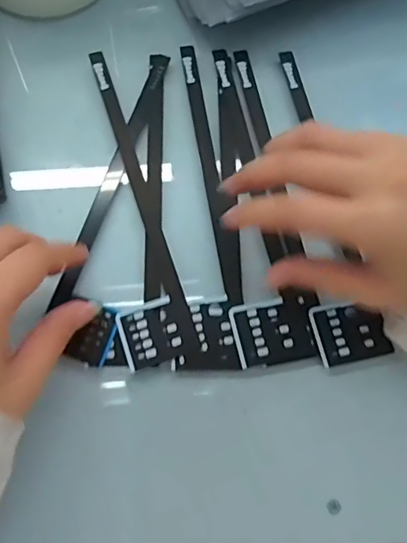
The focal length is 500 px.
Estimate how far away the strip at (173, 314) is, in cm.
33.4
